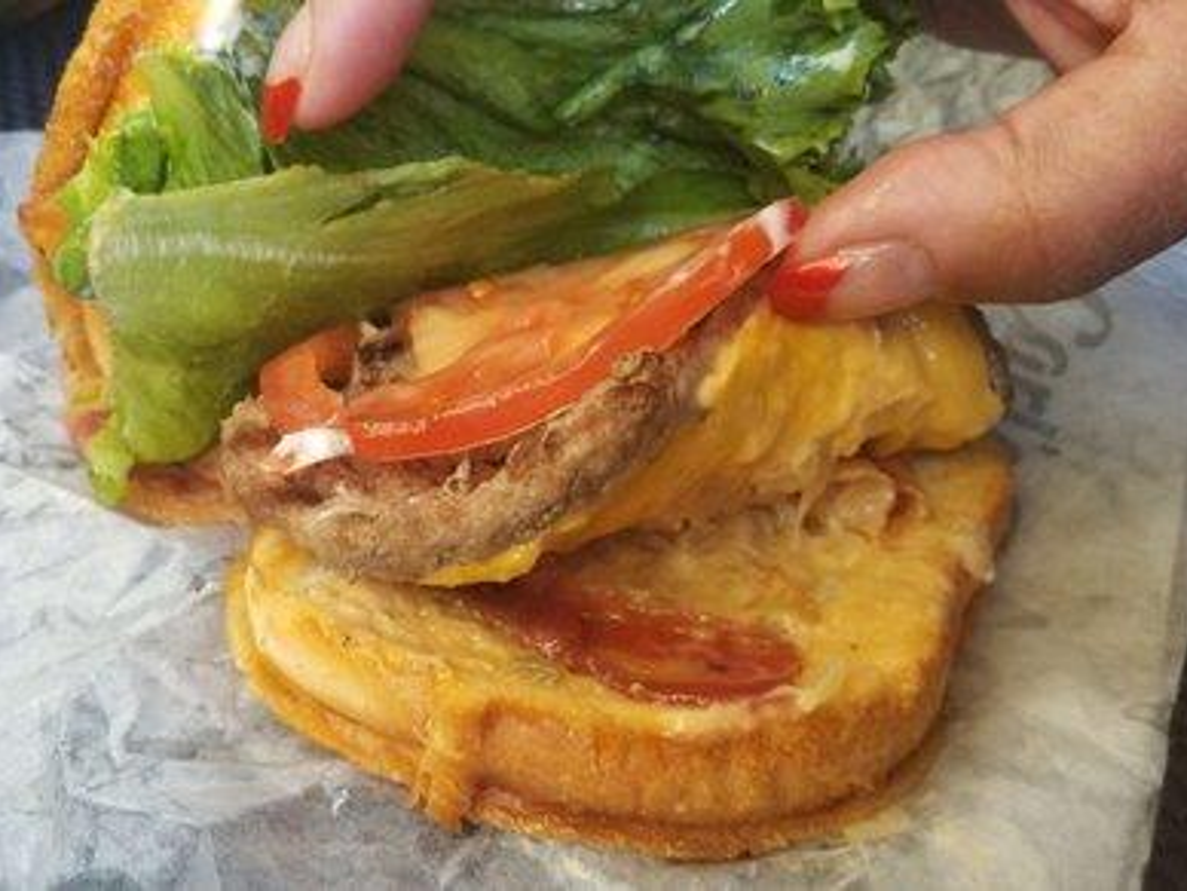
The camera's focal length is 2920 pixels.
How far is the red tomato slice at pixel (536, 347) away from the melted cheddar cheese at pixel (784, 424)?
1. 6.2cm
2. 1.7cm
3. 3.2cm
3. 3.2cm
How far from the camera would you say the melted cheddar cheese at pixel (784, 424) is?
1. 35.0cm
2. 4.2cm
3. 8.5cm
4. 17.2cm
1. 35.0cm
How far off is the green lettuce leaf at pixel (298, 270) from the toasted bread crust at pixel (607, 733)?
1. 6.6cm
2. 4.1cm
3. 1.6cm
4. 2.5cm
1. 6.6cm
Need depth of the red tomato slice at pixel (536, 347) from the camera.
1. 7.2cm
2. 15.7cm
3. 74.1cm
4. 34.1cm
4. 34.1cm
